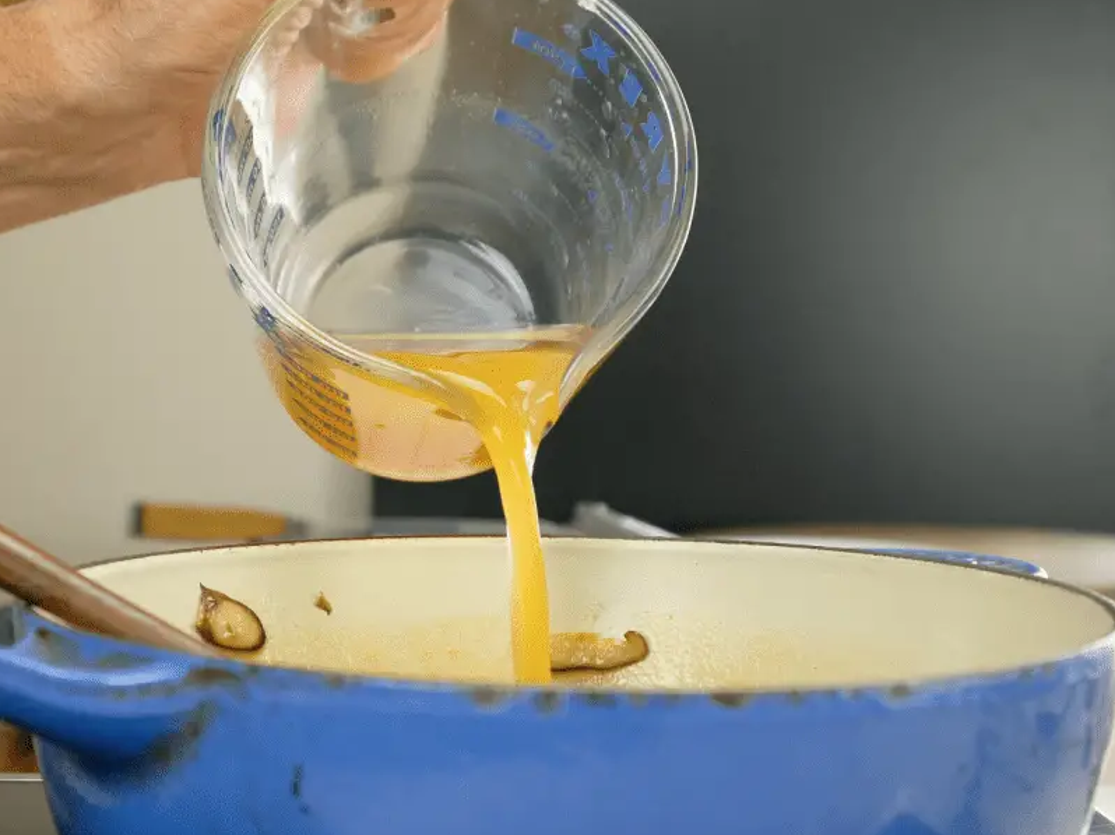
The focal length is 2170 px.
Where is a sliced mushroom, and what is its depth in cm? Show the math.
Pixel: (597, 651)
Edges: (552, 654), (649, 648)
Apparent span = sqrt((649 - 552)^2 + (654 - 648)^2) = 97 px
Actual span ≈ 2.5 cm
Distance = focal length * actual span / apparent span = 2170 * 2.5 / 97 = 55.9 cm
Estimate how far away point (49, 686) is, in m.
0.389
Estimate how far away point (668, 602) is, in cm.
54.9
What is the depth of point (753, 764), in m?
0.380
